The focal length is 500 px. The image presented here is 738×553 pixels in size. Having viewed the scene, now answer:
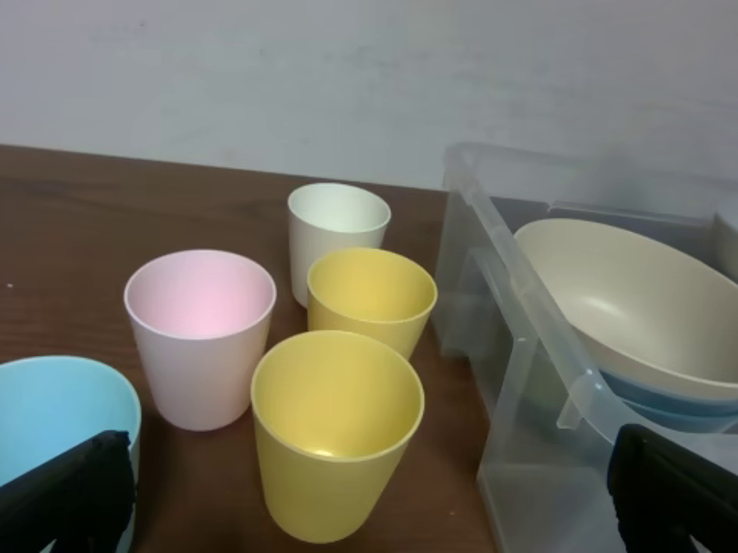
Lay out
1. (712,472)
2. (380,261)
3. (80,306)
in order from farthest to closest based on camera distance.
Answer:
(80,306)
(380,261)
(712,472)

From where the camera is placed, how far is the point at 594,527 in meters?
0.19

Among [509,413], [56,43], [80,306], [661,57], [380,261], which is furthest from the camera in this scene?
[661,57]

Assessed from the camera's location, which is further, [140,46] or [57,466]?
[140,46]

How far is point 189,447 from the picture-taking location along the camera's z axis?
27.3 centimetres

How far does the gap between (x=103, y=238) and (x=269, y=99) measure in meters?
0.23

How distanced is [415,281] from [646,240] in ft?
0.61

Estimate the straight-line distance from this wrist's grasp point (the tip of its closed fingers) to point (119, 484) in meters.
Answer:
0.04

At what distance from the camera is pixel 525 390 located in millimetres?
227

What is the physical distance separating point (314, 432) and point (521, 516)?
112mm

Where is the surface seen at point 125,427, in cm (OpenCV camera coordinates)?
(-9.9, 6.2, 20.1)

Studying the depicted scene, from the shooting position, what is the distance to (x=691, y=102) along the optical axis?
0.60 m

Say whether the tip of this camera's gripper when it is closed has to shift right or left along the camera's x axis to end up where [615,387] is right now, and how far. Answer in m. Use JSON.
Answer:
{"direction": "right", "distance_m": 0.127}

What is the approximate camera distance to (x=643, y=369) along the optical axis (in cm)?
24.2

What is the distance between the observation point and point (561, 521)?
20.7 centimetres

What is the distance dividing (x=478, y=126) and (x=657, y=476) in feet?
1.81

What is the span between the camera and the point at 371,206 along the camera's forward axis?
38.1 centimetres

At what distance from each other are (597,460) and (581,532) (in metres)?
0.04

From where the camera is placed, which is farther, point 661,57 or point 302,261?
point 661,57

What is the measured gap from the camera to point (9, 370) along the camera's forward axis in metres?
0.20

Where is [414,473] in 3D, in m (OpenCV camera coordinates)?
(0.026, 0.113, 0.284)

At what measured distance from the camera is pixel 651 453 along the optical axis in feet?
0.27

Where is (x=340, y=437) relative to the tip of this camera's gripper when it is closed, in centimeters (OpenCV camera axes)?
(-1.3, 5.3, 17.6)

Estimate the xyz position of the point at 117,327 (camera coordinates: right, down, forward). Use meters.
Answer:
(-0.173, 0.035, 0.340)

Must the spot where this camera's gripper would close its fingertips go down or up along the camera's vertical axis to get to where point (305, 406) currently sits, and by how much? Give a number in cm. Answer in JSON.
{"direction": "down", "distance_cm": 3.4}

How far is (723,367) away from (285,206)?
39.8 cm
